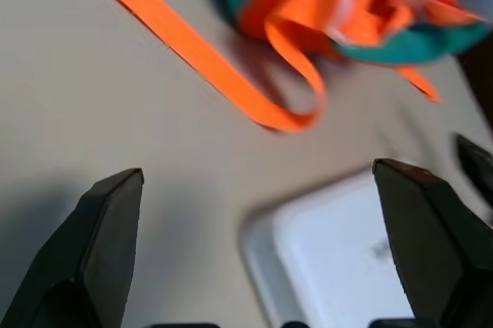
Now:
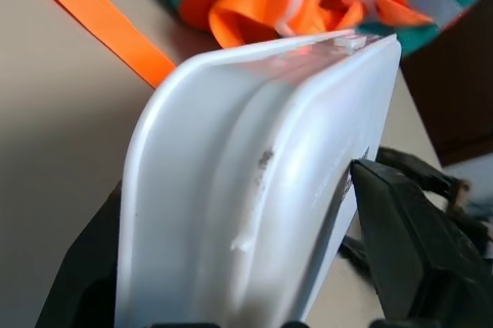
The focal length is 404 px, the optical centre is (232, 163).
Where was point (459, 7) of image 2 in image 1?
out of view
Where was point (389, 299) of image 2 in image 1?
on the gripper
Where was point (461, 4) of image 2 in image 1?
out of view
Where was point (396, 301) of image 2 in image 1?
on the gripper
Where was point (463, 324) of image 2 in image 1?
on the gripper
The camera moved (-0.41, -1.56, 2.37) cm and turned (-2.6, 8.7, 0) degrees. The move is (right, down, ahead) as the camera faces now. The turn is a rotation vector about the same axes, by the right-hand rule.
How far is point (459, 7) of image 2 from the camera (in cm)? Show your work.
Same point in image 1: out of view, so can't triangulate
Depth ~ 23.5 cm
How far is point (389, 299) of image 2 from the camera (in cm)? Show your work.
Same point in image 1: it moves with the camera, so can't triangulate
Depth ~ 8.9 cm
